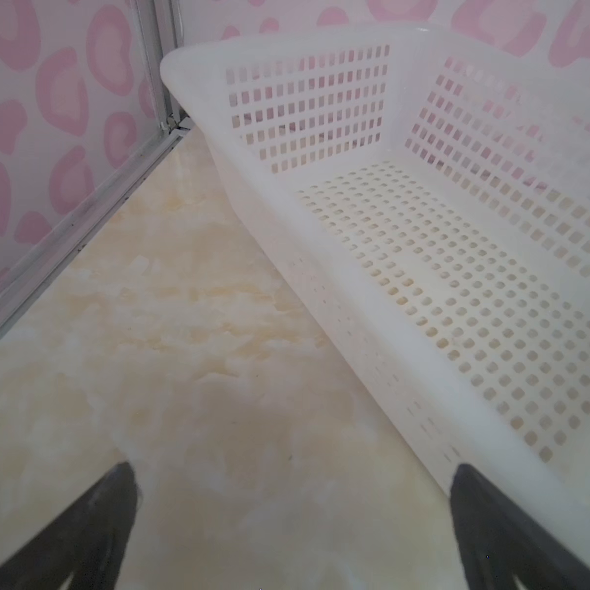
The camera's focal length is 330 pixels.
gripper approach offset of the white basket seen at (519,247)	0.198 m.
left or right from the jaws to the white basket	Right.
